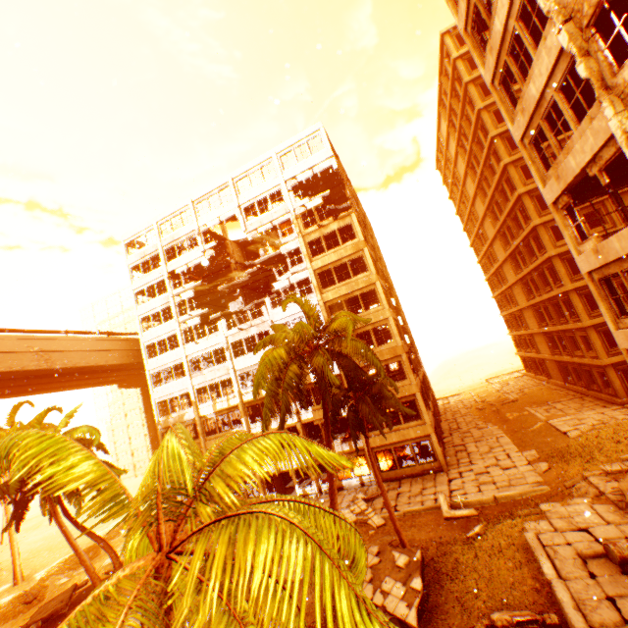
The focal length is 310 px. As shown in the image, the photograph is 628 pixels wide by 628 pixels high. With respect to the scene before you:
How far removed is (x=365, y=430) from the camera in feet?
51.1

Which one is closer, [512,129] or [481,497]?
[512,129]

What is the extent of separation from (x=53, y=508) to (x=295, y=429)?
70.0 feet

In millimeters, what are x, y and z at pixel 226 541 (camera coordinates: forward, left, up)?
(3623, 1013, -2621)

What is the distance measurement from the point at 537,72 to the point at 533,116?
1.68m

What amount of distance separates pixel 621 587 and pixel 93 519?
176ft

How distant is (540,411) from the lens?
27.9m

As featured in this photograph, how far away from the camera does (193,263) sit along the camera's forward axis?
1252 inches

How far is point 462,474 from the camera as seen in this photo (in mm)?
20938

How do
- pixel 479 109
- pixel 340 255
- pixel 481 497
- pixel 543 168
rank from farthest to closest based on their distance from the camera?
pixel 479 109 → pixel 340 255 → pixel 481 497 → pixel 543 168

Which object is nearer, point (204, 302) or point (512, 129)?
point (512, 129)

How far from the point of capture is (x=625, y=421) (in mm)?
20469

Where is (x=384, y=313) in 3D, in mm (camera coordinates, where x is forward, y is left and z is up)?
(24703, -5520, 39)

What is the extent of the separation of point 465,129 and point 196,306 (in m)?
35.9

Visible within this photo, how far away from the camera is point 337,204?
36219 millimetres

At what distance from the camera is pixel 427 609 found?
35.7 feet

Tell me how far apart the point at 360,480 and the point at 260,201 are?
26541mm

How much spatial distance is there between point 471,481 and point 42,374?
35.6m

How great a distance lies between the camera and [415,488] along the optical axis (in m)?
21.0

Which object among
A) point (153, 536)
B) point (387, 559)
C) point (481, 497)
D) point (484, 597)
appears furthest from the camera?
point (481, 497)

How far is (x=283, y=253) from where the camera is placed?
28375 mm

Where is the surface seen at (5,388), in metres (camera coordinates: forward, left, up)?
(28.95, 28.46, -6.83)

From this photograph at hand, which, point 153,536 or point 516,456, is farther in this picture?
point 516,456
